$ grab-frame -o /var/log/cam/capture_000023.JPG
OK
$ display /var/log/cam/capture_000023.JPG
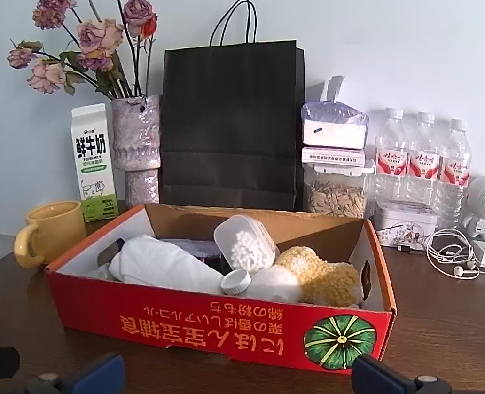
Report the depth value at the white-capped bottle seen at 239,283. 33.0 centimeters
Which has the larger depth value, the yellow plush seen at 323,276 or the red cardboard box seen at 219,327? the yellow plush
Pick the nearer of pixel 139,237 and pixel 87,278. pixel 87,278
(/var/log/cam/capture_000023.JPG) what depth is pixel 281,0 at 61.1 centimeters
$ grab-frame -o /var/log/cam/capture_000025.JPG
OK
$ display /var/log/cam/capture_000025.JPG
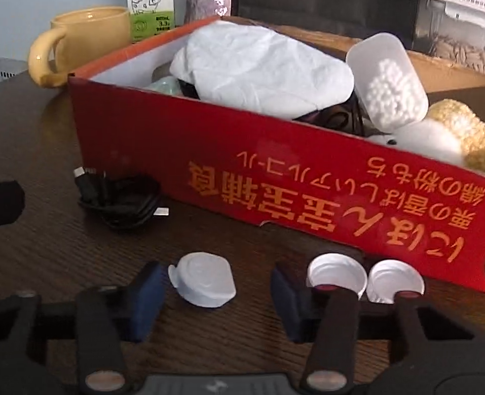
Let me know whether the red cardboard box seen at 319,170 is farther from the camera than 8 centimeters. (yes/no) yes
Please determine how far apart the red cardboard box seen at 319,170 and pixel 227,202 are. 5.9 centimeters
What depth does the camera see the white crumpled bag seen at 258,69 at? 22.3 centimeters
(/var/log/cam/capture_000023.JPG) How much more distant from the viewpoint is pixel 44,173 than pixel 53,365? 63.8 centimeters
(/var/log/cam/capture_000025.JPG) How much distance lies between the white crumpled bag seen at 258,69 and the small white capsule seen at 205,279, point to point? 13.2 centimeters
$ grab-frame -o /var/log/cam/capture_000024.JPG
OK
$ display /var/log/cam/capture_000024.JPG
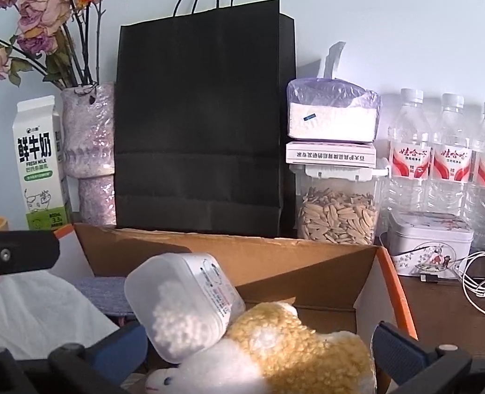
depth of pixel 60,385 7.0 centimeters
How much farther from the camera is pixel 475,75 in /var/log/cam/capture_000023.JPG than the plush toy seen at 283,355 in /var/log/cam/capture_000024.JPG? 35.2 centimeters
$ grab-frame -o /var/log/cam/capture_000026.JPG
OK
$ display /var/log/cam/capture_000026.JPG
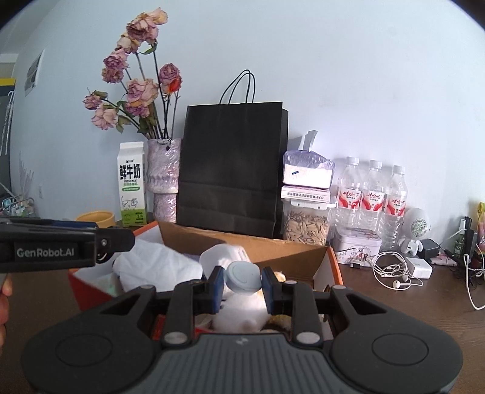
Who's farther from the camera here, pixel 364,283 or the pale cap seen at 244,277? pixel 364,283
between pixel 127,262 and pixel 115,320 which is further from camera pixel 127,262
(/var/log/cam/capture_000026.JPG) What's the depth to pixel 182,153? 54.2 centimeters
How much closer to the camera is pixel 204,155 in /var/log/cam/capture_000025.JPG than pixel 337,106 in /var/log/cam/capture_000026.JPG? 28.6 centimeters
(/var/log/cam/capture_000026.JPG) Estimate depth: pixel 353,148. 49.8 centimeters
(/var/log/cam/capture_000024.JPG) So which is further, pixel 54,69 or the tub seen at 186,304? pixel 54,69
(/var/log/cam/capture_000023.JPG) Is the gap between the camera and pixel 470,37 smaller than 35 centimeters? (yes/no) no
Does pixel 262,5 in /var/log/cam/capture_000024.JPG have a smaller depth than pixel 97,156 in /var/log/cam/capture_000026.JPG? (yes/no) yes
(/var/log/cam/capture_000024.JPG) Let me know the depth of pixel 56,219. 51.9 centimeters
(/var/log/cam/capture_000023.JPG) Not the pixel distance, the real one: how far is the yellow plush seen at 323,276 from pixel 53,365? 28.3 centimeters
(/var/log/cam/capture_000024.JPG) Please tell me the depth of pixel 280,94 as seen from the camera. 40.0 centimeters
